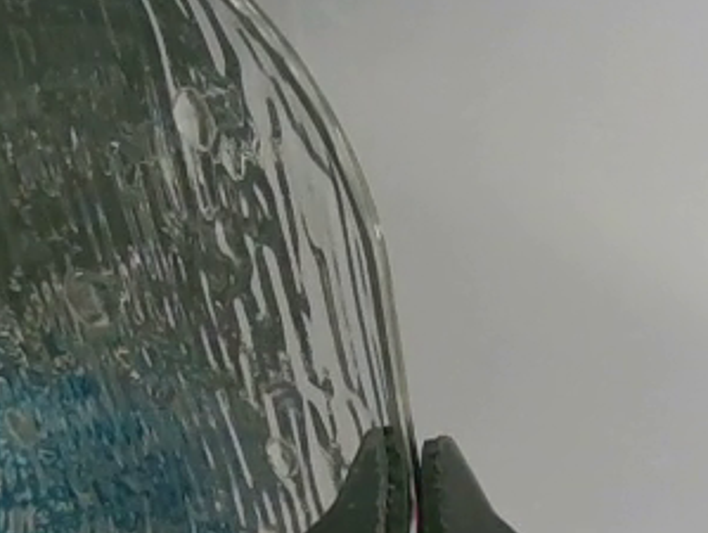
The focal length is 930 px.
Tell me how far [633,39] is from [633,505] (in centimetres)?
29.6

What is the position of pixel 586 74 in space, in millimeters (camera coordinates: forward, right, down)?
(469, 118, -97)

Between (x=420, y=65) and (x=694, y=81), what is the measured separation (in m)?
0.142

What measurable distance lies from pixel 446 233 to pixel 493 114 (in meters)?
0.077

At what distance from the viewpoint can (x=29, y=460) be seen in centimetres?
20.4

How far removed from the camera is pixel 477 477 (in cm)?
61.1

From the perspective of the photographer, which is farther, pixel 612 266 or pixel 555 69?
pixel 612 266

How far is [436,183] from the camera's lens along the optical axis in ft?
1.727

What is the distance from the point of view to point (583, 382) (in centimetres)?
54.9

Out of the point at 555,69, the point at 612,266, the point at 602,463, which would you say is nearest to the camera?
the point at 555,69

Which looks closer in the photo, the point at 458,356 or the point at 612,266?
the point at 612,266

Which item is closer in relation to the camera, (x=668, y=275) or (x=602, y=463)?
(x=668, y=275)

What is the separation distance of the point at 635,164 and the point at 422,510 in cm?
40.8

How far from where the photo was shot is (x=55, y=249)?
18.8 centimetres

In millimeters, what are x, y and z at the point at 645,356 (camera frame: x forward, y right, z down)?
(527, 170, 52)

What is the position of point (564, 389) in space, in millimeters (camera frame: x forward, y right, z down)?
(557, 129, 75)

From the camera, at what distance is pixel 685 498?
55.9cm

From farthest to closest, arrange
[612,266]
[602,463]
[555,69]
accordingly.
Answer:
[602,463]
[612,266]
[555,69]

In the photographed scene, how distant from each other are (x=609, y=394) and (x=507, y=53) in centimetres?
21.1

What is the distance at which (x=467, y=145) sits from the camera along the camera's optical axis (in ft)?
1.673

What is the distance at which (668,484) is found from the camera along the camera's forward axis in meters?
0.559

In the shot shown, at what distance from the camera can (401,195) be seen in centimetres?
53.9

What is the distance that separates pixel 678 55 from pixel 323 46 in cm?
18.8
